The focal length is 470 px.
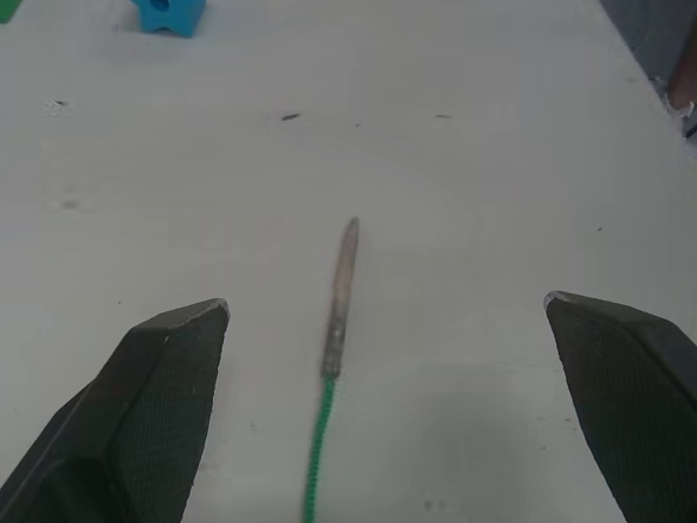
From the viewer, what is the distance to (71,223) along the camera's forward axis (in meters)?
0.147

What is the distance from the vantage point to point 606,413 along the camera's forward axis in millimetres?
79

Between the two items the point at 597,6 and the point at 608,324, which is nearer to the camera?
the point at 608,324

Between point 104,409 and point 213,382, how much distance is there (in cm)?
3.2

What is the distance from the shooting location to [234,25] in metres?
0.211

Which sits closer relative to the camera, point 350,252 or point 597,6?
point 350,252

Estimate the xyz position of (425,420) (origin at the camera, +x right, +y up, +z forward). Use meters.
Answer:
(0.019, -0.040, 0.117)

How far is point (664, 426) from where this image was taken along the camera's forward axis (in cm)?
6.5

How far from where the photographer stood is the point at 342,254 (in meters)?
0.144

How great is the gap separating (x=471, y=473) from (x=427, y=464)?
1.0cm

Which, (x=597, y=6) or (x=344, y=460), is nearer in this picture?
(x=344, y=460)

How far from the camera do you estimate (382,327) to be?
0.131 meters

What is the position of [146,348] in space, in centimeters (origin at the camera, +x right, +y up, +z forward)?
(-3.0, -1.3, 7.0)

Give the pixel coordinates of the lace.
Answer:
(315, 458)

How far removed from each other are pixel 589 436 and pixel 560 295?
27 millimetres

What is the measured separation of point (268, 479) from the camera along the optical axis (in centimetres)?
10.7

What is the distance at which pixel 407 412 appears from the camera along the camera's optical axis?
0.387 feet
